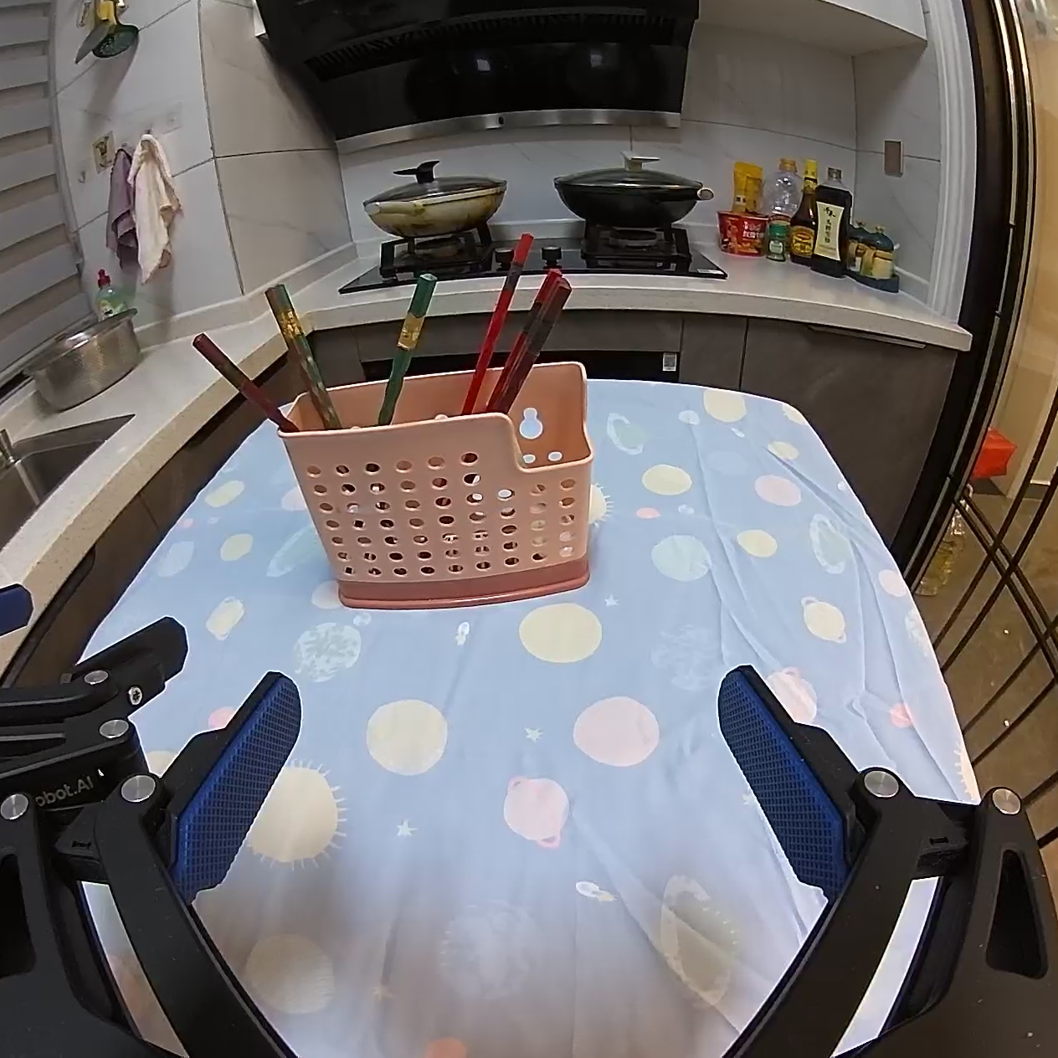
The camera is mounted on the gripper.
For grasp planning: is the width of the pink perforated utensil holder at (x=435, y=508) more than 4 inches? yes
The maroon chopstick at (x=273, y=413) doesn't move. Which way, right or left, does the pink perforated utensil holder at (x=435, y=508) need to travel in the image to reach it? left
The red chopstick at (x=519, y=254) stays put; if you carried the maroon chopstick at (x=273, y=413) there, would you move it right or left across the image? right
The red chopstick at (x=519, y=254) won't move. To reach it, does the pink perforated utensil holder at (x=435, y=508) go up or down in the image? up
